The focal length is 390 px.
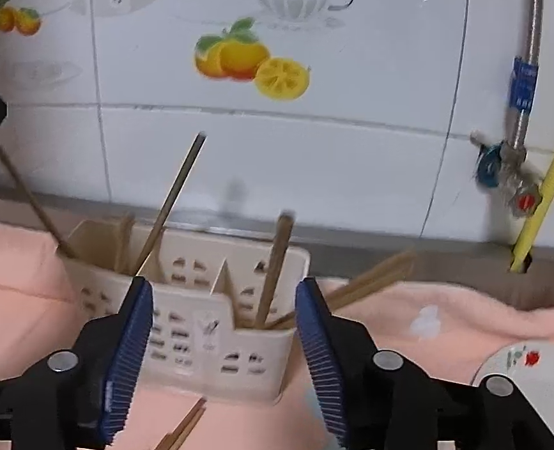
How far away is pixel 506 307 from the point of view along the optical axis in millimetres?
376

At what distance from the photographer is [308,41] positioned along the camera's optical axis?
0.972 ft

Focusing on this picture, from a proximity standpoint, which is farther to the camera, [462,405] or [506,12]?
[506,12]

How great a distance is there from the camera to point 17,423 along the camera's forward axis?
0.056 m

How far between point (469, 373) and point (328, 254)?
8.20 inches

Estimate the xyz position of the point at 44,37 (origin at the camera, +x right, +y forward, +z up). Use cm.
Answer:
(-22.2, 30.1, 18.1)

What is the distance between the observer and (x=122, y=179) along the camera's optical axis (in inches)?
15.11

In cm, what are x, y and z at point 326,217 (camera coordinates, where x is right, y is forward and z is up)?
(4.9, 38.7, 0.7)

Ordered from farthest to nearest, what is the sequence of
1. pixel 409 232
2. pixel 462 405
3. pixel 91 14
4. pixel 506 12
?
pixel 409 232, pixel 91 14, pixel 506 12, pixel 462 405

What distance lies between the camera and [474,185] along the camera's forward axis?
353mm

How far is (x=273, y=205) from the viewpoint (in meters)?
0.384

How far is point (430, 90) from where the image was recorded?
30.8 cm

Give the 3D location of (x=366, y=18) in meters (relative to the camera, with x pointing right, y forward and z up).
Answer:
(0.077, 0.281, 0.163)

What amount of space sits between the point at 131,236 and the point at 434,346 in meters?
0.336

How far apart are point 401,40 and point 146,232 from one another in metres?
0.269

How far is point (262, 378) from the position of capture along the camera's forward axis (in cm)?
32.0

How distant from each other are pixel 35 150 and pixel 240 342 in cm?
30.7

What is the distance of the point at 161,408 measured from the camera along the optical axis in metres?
0.326

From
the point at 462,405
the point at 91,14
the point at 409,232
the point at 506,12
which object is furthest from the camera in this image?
the point at 409,232

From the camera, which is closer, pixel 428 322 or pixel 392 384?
pixel 392 384

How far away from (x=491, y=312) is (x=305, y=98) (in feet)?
0.972

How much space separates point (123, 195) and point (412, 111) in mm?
300
